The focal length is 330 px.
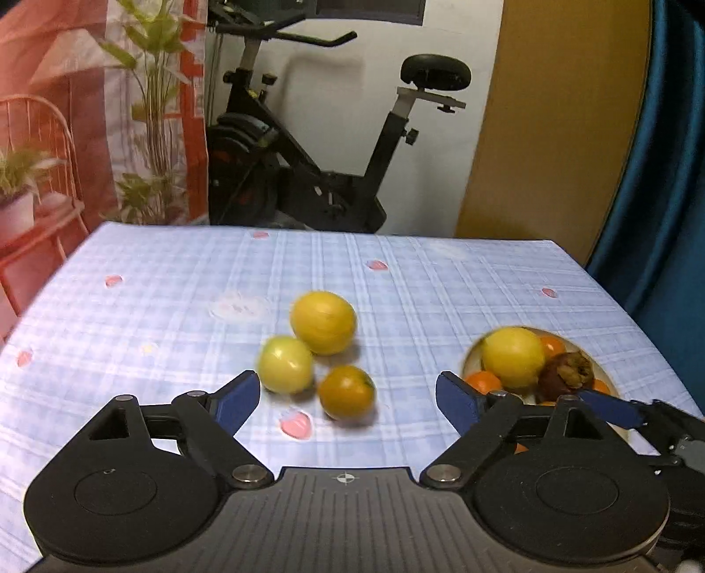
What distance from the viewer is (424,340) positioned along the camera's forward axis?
0.337 meters

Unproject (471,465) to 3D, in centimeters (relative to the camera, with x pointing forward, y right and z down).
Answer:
(6.0, 2.7, 3.6)

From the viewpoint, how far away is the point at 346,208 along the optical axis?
109.9 centimetres

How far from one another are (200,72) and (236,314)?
3.175 ft

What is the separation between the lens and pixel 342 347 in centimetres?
28.7

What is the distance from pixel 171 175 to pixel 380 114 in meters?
0.796

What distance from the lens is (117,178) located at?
72.0 cm

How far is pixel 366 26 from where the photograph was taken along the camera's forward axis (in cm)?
92.6

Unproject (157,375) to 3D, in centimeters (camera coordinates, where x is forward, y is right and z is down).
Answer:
(26.0, -17.3, 7.1)

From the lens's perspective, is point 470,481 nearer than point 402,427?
Yes

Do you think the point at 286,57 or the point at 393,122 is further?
the point at 286,57

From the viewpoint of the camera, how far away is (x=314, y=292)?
30.3 cm

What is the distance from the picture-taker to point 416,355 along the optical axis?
32.1cm

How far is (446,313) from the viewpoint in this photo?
37.6 centimetres

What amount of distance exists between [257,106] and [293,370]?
1056 millimetres

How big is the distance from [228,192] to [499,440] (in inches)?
50.82

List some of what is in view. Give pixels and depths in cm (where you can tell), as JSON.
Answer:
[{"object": "small orange", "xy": [347, 392], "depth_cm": 23.7}, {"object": "exercise bike", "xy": [309, 176], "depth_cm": 87.3}, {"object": "blue curtain", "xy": [661, 199]}, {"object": "lemon", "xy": [323, 322], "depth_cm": 27.9}, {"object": "pale yellow-green fruit", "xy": [285, 364], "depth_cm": 24.7}]

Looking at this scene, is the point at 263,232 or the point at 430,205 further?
the point at 430,205
